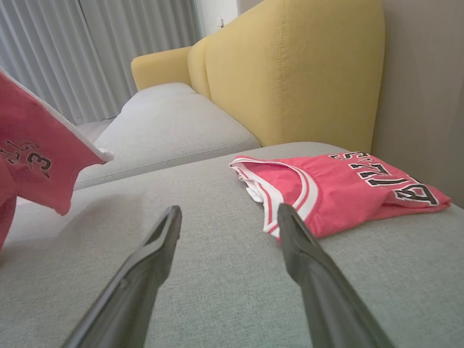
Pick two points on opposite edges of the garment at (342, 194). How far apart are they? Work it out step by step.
Actual span ≈ 21.2 cm
Opposite edges: (252, 197), (439, 191)
Apparent span = sqrt((439 - 252)^2 + (197 - 191)^2) = 187 px
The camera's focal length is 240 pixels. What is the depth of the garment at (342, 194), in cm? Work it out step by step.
Depth = focal length * actual span / apparent span = 240 * 21.2 / 187 = 27.2 cm
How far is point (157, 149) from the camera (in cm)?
64.8
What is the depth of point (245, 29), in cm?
68.7
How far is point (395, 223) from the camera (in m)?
0.248
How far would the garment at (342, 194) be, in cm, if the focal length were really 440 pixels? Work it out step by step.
Depth = focal length * actual span / apparent span = 440 * 21.2 / 187 = 49.9 cm
